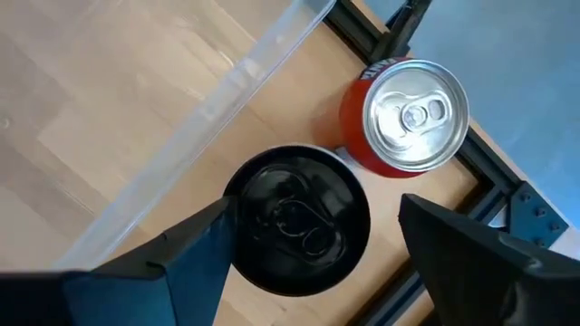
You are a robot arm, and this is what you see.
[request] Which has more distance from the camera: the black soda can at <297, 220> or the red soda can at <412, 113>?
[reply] red soda can
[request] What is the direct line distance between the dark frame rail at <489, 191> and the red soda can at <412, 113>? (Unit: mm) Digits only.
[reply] 177
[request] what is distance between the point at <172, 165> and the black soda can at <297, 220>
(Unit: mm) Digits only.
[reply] 176
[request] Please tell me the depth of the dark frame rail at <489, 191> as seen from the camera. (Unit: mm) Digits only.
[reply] 260
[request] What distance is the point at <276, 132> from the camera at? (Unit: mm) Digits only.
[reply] 256
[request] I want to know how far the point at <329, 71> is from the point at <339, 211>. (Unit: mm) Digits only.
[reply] 174
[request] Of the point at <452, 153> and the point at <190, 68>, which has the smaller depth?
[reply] point at <452, 153>
